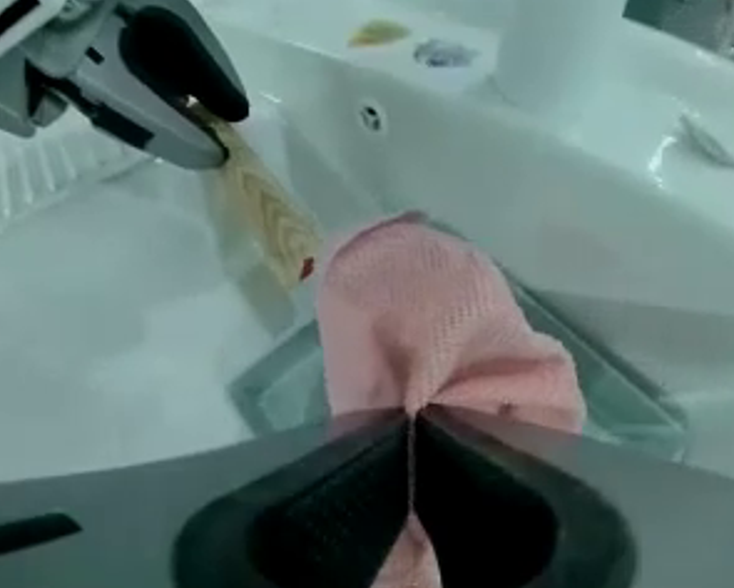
closer to camera (the pink scrubber near column 436, row 335 vs the pan near column 623, row 399): pink scrubber
the point at column 583, row 454 camera range (millimetres): 74
depth at the point at column 635, row 409 (millimetres): 187
depth order the point at column 222, row 227 vs the point at column 593, row 312 - farther: point at column 222, row 227
